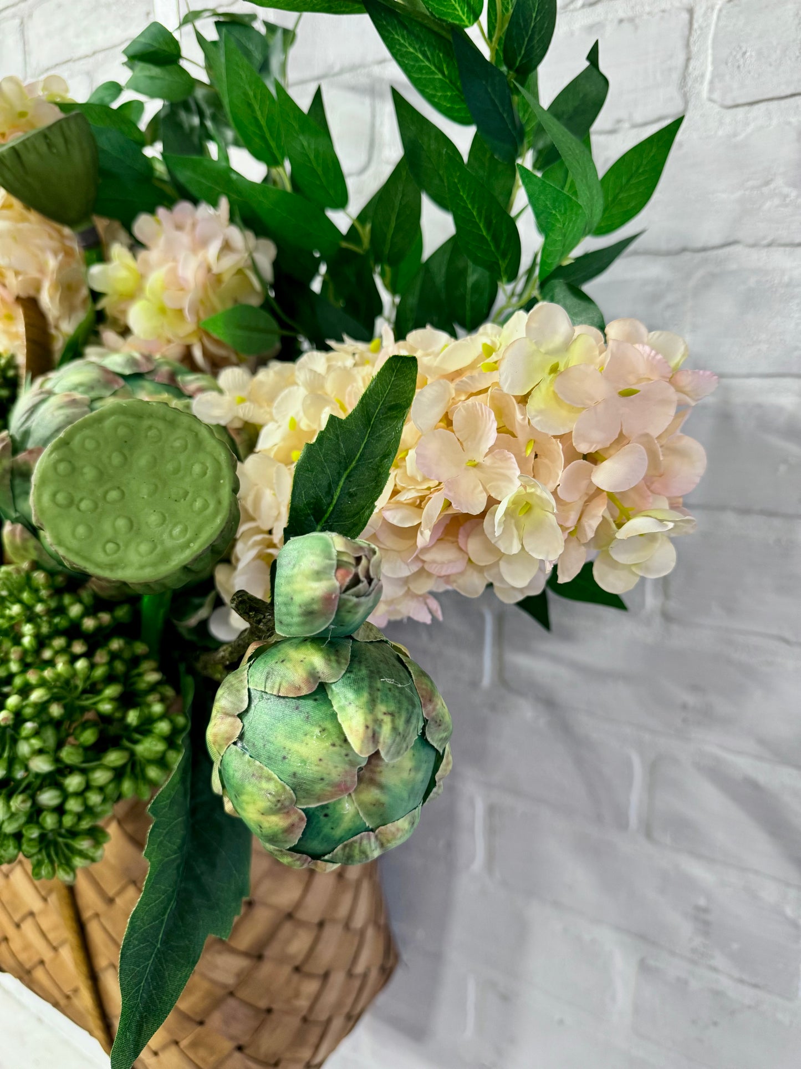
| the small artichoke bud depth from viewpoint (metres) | 0.307 |
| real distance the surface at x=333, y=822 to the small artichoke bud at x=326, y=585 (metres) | 0.076 |
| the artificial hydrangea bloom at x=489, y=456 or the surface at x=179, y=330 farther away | surface at x=179, y=330 |
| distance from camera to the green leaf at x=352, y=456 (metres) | 0.352 |
